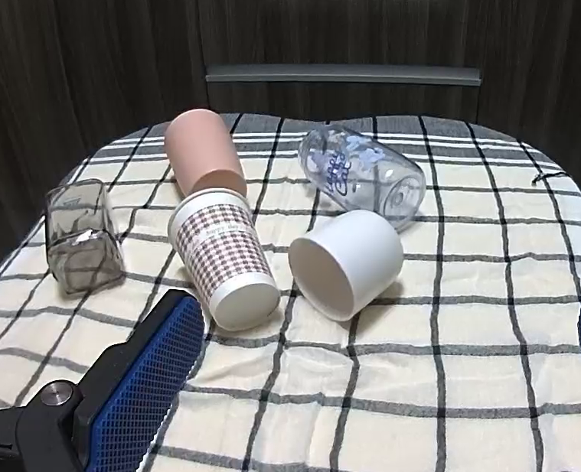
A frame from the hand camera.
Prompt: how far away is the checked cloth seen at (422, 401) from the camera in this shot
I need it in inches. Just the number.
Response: 11

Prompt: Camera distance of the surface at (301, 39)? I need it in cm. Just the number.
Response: 90

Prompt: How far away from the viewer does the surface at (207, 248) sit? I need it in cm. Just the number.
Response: 34

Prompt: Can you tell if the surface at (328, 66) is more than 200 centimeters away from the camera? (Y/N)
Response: N

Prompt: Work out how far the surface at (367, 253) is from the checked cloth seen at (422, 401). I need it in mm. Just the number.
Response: 108

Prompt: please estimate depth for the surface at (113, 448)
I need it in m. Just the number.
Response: 0.08

